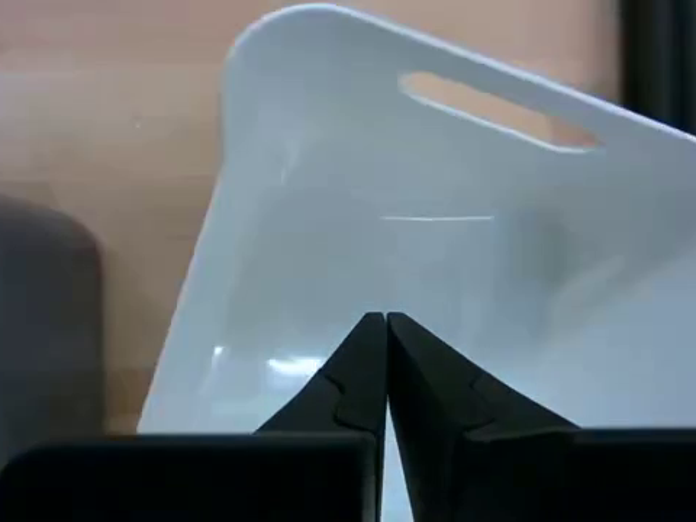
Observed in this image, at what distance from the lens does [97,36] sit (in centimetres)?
18.1

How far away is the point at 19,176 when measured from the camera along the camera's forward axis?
0.593 ft

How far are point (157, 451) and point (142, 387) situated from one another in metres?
0.168

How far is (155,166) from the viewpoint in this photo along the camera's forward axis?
180 mm

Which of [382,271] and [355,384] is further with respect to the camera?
[382,271]

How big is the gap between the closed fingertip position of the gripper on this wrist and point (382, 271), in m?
0.079

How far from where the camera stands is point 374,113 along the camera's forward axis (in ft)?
0.602

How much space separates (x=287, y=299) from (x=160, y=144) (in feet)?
0.252

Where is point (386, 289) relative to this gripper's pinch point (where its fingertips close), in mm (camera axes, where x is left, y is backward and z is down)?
(-4, -78, -7)

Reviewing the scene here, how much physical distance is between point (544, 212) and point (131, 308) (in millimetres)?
168

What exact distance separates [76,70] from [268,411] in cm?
15.2

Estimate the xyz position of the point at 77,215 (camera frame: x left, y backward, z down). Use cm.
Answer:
(10.4, -18.1, -1.8)

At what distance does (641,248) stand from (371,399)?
16.7 cm

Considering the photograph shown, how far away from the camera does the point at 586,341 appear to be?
0.628 ft

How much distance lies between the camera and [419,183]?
18.7 cm

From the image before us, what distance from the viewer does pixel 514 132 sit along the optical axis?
18.7cm

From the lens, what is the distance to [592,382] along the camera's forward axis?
18.9 cm

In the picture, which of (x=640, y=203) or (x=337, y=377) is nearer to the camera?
(x=337, y=377)

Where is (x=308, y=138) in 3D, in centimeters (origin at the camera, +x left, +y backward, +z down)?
(1.5, -18.3, -4.7)

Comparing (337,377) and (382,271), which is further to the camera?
(382,271)

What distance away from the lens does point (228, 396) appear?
0.186m

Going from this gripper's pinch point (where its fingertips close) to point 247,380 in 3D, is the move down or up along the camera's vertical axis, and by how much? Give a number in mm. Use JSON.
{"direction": "down", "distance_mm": 29}

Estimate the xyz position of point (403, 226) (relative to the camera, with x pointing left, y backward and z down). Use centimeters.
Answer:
(-2.2, -18.7, -1.3)

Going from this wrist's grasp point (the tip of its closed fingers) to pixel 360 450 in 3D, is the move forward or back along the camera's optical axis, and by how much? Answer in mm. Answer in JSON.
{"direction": "back", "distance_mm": 74}

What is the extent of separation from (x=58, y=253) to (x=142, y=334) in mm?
47
